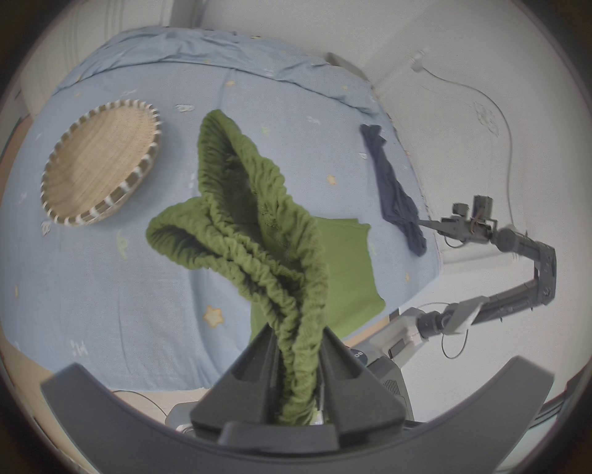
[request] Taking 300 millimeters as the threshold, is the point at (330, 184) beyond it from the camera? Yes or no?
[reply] Yes
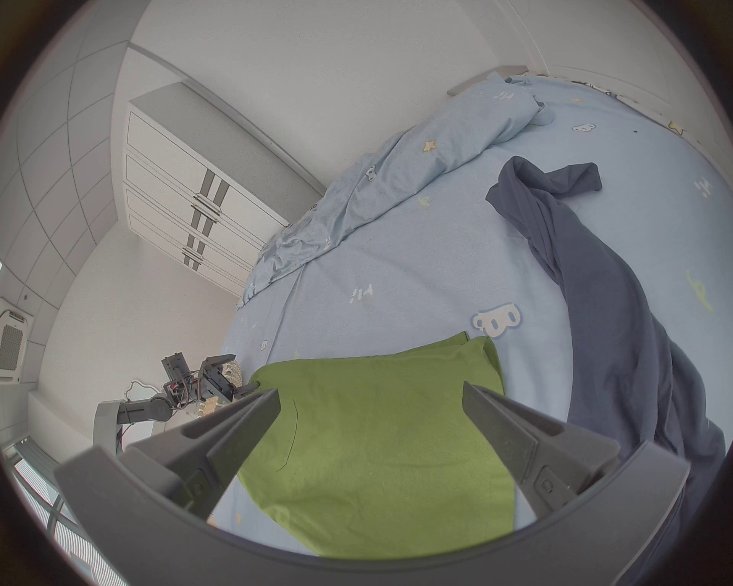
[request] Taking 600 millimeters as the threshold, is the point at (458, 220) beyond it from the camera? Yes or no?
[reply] No
